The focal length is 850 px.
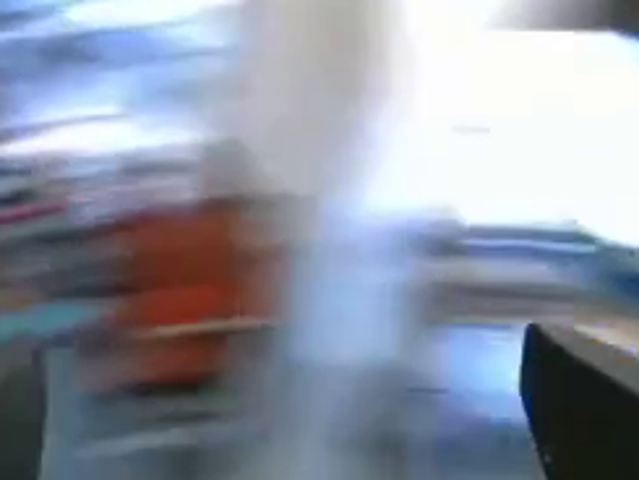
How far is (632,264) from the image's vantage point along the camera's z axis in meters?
2.108

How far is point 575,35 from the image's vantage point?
6.698ft

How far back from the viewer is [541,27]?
6.531 feet

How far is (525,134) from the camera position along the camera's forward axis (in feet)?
6.695
